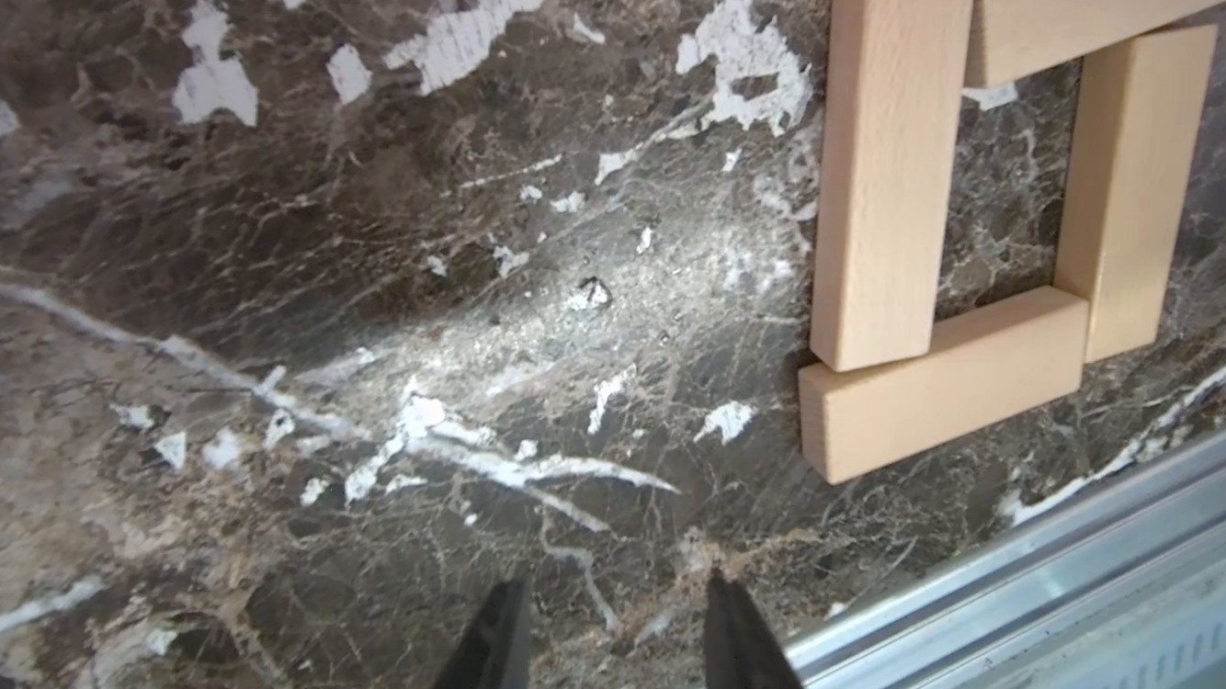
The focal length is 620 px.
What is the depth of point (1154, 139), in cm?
17.2
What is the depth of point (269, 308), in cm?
13.3
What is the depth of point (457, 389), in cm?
15.0
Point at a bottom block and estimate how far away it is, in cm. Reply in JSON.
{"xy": [1003, 363], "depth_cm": 18.2}
